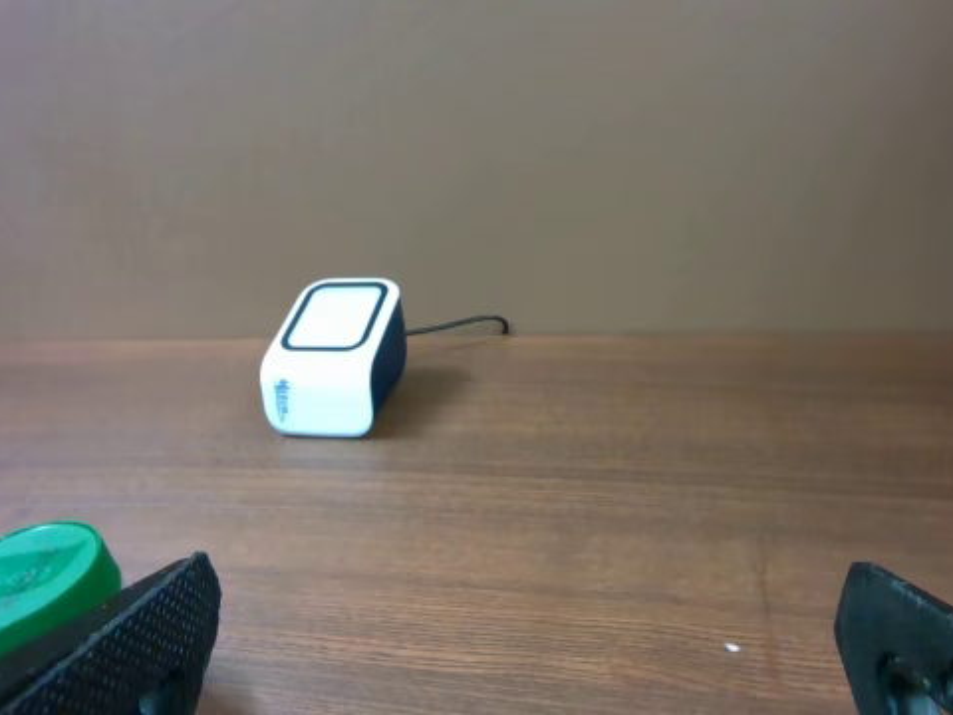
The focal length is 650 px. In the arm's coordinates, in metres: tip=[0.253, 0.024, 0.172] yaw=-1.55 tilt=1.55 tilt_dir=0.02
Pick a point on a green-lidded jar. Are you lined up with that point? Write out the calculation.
Green-lidded jar: at (32, 576)
Going straight down, the gripper lands: below the picture
Offset right in the picture ≈ -0.203 m
Offset up in the picture ≈ 0.118 m
Picture right, in the arm's axes = (cos(yaw), sin(yaw)) = (cos(-1.55), sin(-1.55)) = (0.021, -1.000)
Picture up, in the arm's axes = (-sin(yaw), cos(yaw)) = (1.000, 0.021)
Move = offset right * picture right + offset up * picture up = -0.203 * (0.021, -1.000) + 0.118 * (1.000, 0.021) = (0.114, 0.205) m
New position = tip + move = (0.253, 0.024) + (0.114, 0.205) = (0.367, 0.229) m
Length of the move = sqrt(0.114^2 + 0.205^2) = 0.235 m
Lined up (within 0.02 m)? 0.235 >= 0.02, so no
